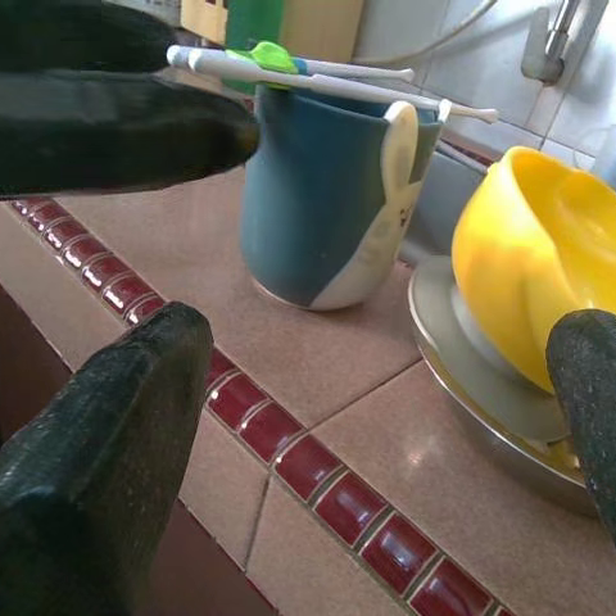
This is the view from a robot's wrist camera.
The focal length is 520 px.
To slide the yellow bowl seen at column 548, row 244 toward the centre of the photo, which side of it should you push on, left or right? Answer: right
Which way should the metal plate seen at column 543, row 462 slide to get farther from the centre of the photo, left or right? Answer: right
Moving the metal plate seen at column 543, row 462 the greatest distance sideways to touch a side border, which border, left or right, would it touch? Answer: left
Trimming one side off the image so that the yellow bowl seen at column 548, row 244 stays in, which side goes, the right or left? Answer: left
